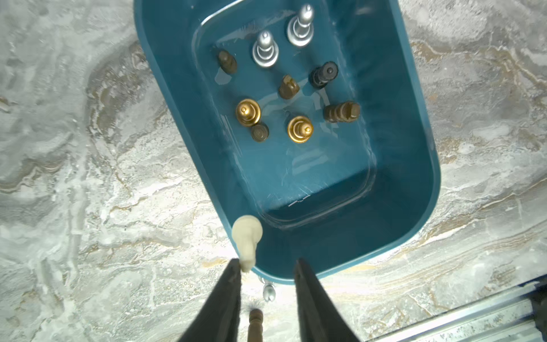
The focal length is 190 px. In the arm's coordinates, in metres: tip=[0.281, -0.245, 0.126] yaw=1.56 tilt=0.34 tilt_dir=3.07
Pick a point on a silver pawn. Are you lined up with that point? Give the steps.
Silver pawn: pixel (265, 48)
Going straight down, the gripper lands at: (267, 197)
Gap right in the picture ≈ -0.001 m
Gap up in the picture ≈ 0.127 m
Picture right, in the arm's axes = (cos(yaw), sin(yaw)) = (cos(1.56), sin(1.56)) = (0.011, 1.000)
Picture up, in the arm's axes = (-sin(yaw), cos(yaw)) = (-1.000, 0.011)
Move = gap right · picture right + gap up · picture up = -0.001 · (0.011, 1.000) + 0.127 · (-1.000, 0.011) = (-0.127, 0.000) m
Goal = tip + move = (0.281, -0.245) + (-0.127, 0.000) = (0.154, -0.245) m
Length of the move = √((-0.127)² + 0.000²) = 0.127 m
Lined up (within 0.02 m)? 0.127 ≥ 0.02, so no
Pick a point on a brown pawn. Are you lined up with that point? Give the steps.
Brown pawn: pixel (226, 61)
Going straight down, the gripper lands at: (267, 197)
Gap right in the picture ≈ -0.034 m
Gap up in the picture ≈ 0.121 m
Picture right, in the arm's axes = (cos(yaw), sin(yaw)) = (cos(1.56), sin(1.56)) = (0.011, 1.000)
Picture up, in the arm's axes = (-sin(yaw), cos(yaw)) = (-1.000, 0.011)
Move = gap right · picture right + gap up · picture up = -0.034 · (0.011, 1.000) + 0.121 · (-1.000, 0.011) = (-0.121, -0.033) m
Goal = tip + move = (0.281, -0.245) + (-0.121, -0.033) = (0.160, -0.278) m
Length of the move = √((-0.121)² + (-0.033)²) = 0.125 m
Lined up (within 0.02 m)? 0.125 ≥ 0.02, so no
